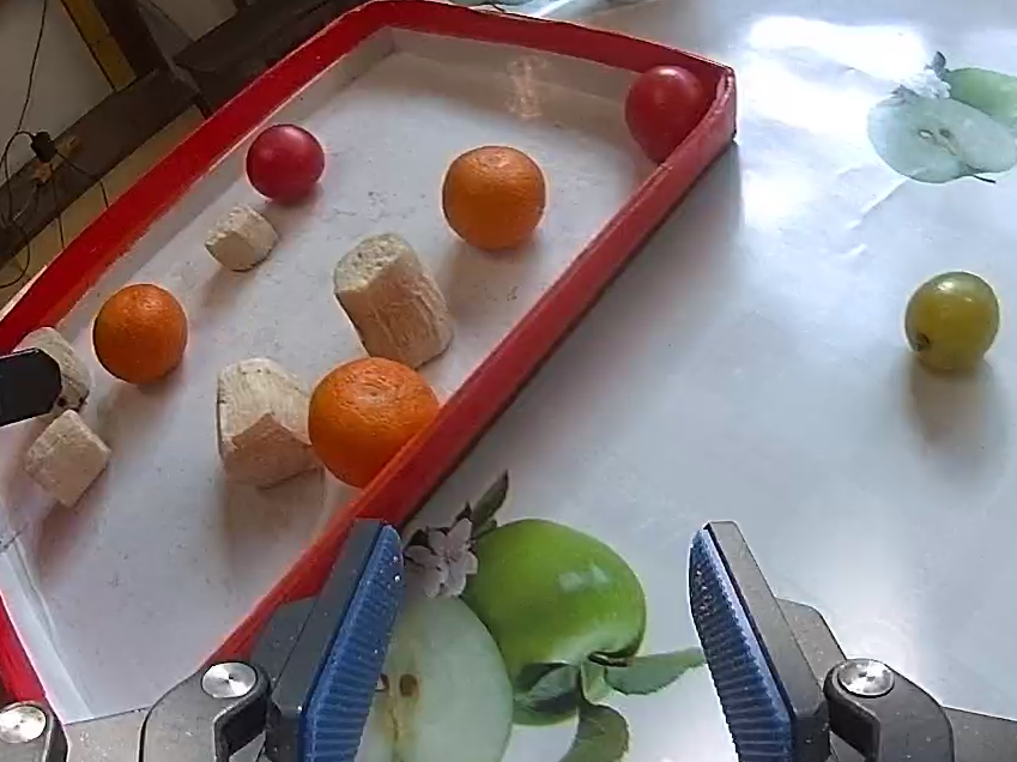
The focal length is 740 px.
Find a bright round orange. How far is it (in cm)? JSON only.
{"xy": [491, 191], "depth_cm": 22.9}
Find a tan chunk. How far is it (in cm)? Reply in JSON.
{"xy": [391, 298], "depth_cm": 20.6}
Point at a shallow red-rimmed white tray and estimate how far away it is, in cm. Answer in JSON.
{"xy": [98, 602], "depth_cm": 19.5}
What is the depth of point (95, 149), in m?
1.55
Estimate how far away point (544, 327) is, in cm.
19.9
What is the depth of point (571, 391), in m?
0.21
